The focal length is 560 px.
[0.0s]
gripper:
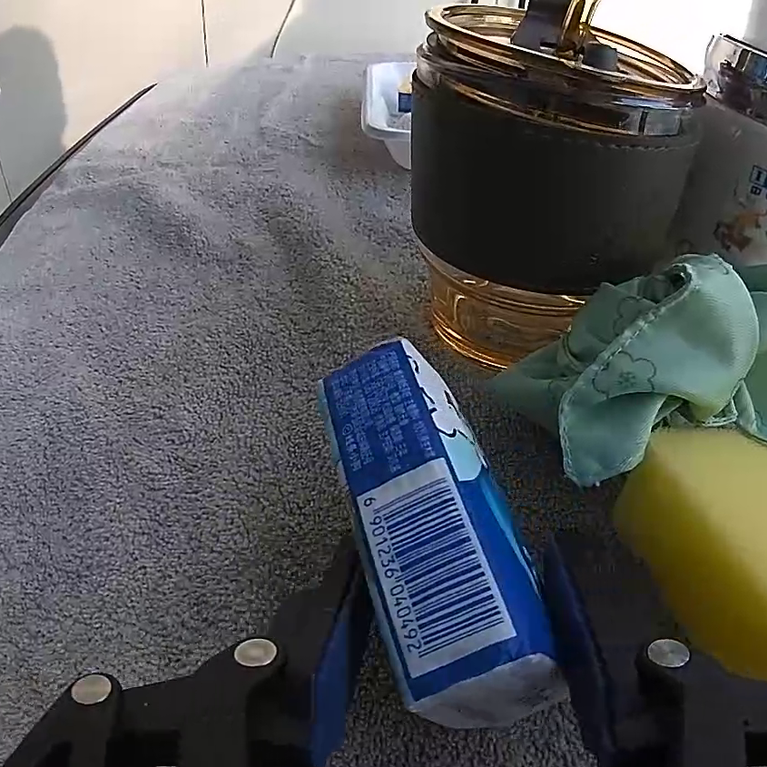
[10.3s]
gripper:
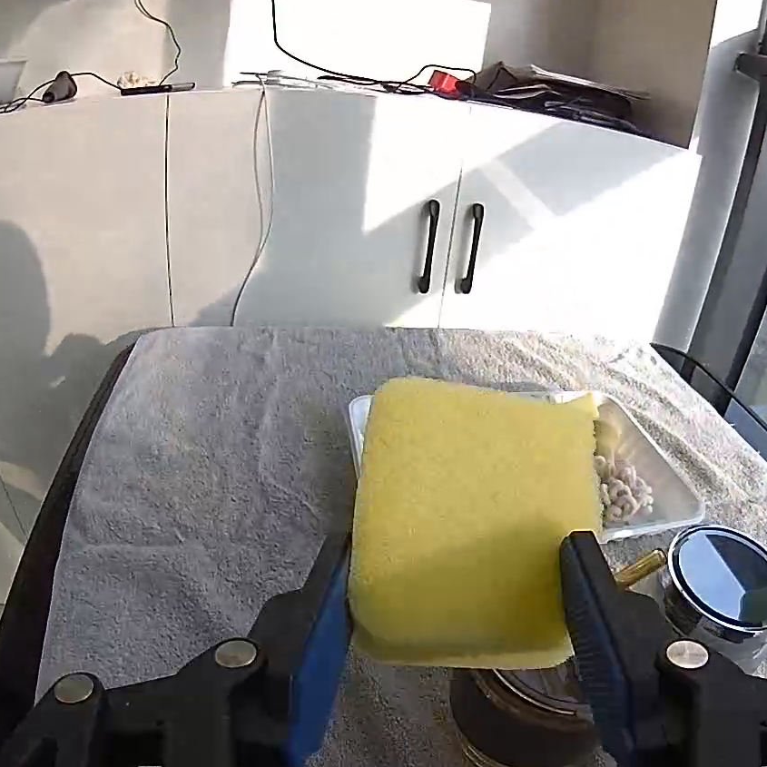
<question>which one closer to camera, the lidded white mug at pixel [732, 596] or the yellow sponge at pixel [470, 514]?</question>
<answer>Of the lidded white mug at pixel [732, 596] and the yellow sponge at pixel [470, 514], the lower depth value goes to the yellow sponge.</answer>
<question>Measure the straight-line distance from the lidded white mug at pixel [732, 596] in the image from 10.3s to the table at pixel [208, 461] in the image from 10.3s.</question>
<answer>The vector from the lidded white mug at pixel [732, 596] in the image from 10.3s to the table at pixel [208, 461] in the image from 10.3s has a length of 40 centimeters.</answer>
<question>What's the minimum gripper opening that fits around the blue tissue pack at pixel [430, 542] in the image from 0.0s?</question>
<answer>The true width of the blue tissue pack at pixel [430, 542] in the image from 0.0s is 3 centimeters.</answer>
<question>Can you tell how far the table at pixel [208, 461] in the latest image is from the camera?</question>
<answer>The distance between the lens and the table at pixel [208, 461] in the latest image is 44 centimeters.</answer>
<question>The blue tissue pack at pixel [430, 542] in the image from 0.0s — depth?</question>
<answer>The blue tissue pack at pixel [430, 542] in the image from 0.0s is at a depth of 10 centimeters.</answer>
